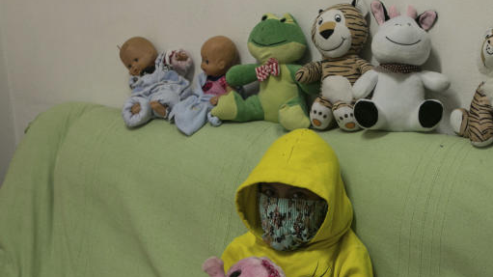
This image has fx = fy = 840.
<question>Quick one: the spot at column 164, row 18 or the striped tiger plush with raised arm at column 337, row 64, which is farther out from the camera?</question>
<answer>Between the striped tiger plush with raised arm at column 337, row 64 and the spot at column 164, row 18, the object deeper in the scene is the spot at column 164, row 18.</answer>
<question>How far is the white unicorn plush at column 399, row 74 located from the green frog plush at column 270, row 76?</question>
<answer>Taking depth into account, the white unicorn plush at column 399, row 74 and the green frog plush at column 270, row 76 are 30 cm apart.</answer>
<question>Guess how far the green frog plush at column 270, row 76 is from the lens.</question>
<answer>Relative to the camera, the green frog plush at column 270, row 76 sits at a depth of 169 cm.</answer>
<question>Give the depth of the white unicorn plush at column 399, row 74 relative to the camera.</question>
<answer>From the look of it, the white unicorn plush at column 399, row 74 is 153 cm from the camera.</answer>
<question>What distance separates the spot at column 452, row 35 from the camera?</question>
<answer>The distance from the camera to the spot at column 452, row 35 is 155 cm.</answer>
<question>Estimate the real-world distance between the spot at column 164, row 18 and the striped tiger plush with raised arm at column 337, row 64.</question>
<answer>In the real scene, the spot at column 164, row 18 and the striped tiger plush with raised arm at column 337, row 64 are separated by 55 cm, point to point.</answer>
